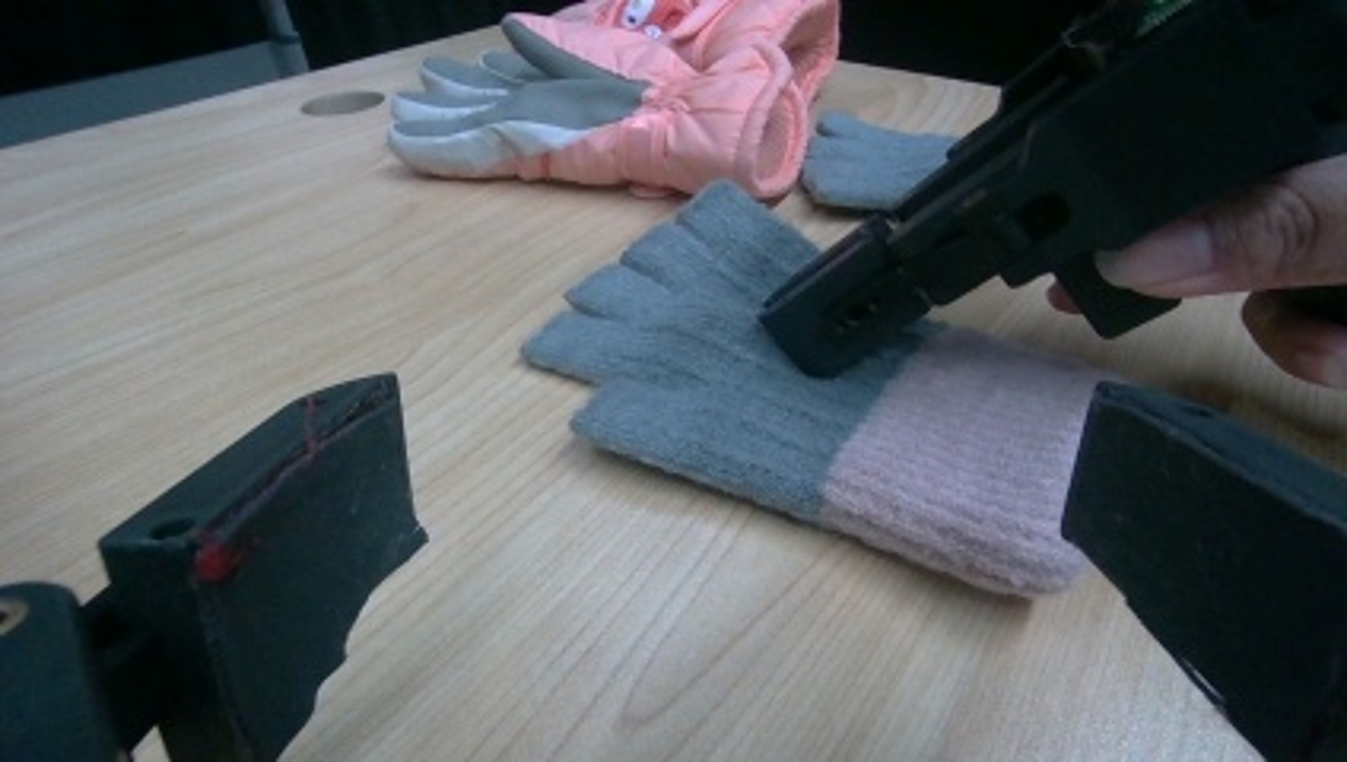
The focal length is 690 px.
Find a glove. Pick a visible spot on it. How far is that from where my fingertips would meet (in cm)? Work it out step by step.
Where the fingertips would meet: at (732, 427), depth ≈ 11.4 cm
Glove: at (602, 115), depth ≈ 29.7 cm
Forward = object depth - fingertip depth = 29.7 - 11.4 = 18.3 cm
Right of the fingertips ≈ -4.0 cm
Down from the fingertips ≈ -12.2 cm
Distance = √(forward² + right² + down²) = √(18.3² + (-4.0)² + (-12.2)²) = 22.4 cm
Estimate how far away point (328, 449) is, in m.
0.08
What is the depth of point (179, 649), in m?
0.06
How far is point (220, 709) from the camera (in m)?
0.06
